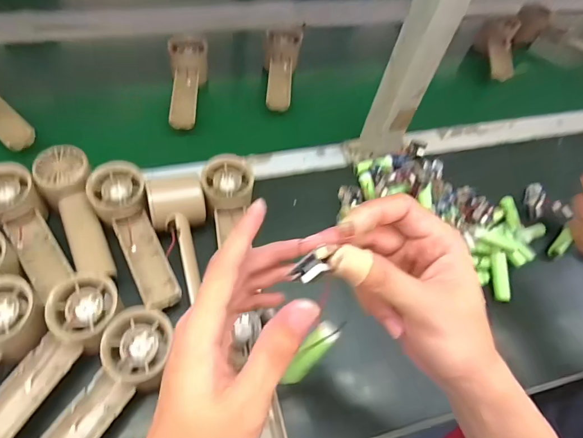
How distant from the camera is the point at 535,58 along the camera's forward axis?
2.735 feet

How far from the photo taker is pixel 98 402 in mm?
292

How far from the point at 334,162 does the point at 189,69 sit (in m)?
0.248

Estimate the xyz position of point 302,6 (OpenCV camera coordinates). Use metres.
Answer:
(0.021, -0.462, 0.828)

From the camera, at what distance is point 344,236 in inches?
8.27

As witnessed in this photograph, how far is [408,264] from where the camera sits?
24.2 cm

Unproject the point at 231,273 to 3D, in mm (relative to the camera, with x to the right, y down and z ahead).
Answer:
(-33, 29, 202)

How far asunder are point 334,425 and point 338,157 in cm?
36.0

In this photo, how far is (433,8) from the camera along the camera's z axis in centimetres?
37.4

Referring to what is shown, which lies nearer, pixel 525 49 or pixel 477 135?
pixel 477 135

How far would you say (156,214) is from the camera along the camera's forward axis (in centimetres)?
37.3

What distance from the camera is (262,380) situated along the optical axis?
0.591 ft

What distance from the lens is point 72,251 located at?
0.353 metres

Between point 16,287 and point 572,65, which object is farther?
point 572,65

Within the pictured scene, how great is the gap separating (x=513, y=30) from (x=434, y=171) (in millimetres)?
412

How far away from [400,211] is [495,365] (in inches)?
4.19

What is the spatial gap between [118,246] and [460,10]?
40.3 cm

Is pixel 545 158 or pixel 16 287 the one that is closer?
pixel 16 287

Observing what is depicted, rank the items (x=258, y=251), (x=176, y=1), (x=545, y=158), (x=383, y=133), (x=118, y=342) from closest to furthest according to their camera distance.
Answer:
1. (x=258, y=251)
2. (x=118, y=342)
3. (x=383, y=133)
4. (x=545, y=158)
5. (x=176, y=1)

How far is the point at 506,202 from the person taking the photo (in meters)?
0.506

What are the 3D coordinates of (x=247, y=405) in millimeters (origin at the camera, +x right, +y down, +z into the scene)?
(-21, 88, 176)

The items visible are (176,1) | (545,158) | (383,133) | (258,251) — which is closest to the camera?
(258,251)

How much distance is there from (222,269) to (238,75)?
0.659 meters
